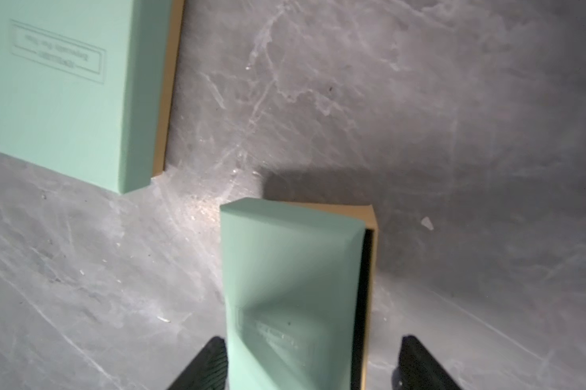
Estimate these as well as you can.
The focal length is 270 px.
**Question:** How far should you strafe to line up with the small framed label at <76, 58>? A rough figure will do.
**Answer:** 7cm to the left.

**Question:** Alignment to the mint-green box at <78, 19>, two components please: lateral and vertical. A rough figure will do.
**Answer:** 7cm to the left, 10cm up.

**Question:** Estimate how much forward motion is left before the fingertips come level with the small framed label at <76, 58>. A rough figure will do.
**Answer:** 3cm.

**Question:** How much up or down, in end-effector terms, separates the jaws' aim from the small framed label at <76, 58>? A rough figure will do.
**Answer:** 9cm up.

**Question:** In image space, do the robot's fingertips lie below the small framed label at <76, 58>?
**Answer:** Yes.

